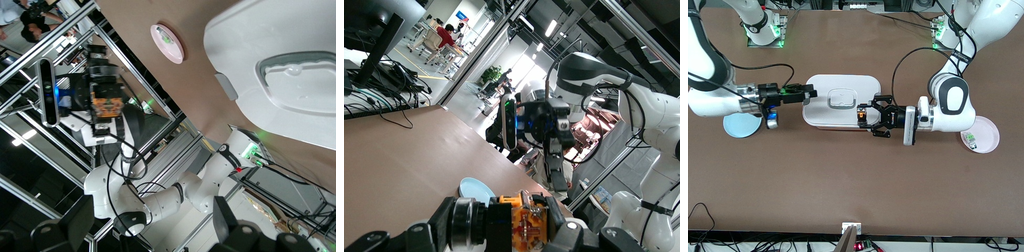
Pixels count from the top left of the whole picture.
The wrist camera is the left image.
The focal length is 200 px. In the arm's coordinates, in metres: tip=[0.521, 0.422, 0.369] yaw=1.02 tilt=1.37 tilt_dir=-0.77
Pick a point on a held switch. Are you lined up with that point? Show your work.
Held switch: pixel (106, 103)
Where the gripper would land, going straight down: (318, 34)
Gap right in the picture ~ -0.152 m
Gap up in the picture ~ -0.141 m
Picture right, in the arm's axes = (cos(yaw), sin(yaw)) = (cos(1.02), sin(1.02)) = (0.523, 0.852)
Picture up, in the arm's axes = (-sin(yaw), cos(yaw)) = (-0.852, 0.523)
Move = gap right * picture right + gap up * picture up = -0.152 * (0.523, 0.852) + (-0.141) * (-0.852, 0.523) = (0.041, -0.203) m
New position = tip + move = (0.521, 0.422) + (0.041, -0.203) = (0.562, 0.219) m
Length of the move = sqrt(0.041**2 + (-0.203)**2) = 0.207 m
Lined up (within 0.02 m)? 0.207 >= 0.02, so no
